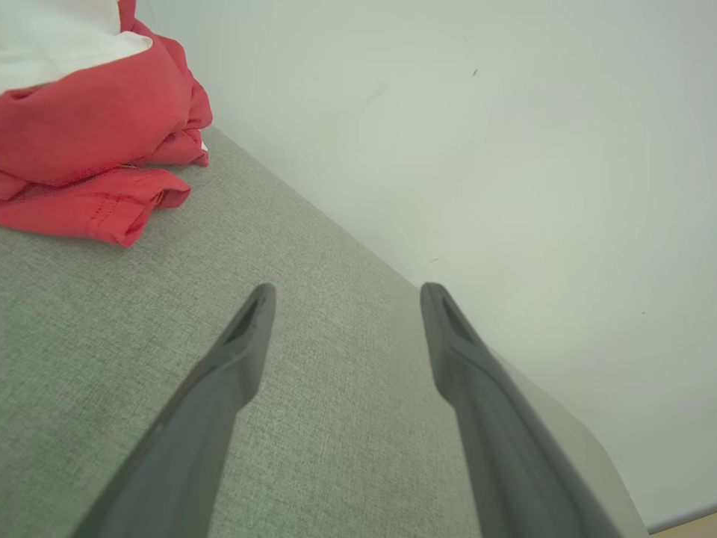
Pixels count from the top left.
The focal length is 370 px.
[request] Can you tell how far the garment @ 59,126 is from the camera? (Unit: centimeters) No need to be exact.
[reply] ~17 cm
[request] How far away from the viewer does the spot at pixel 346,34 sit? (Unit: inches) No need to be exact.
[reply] ~20 in
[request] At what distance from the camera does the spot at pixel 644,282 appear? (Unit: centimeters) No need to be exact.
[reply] ~68 cm
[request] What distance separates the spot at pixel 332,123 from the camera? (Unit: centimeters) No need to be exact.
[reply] ~56 cm
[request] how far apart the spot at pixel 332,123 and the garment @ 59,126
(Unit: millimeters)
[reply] ~435 mm
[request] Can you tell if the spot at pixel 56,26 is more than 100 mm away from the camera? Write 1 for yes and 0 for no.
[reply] 1
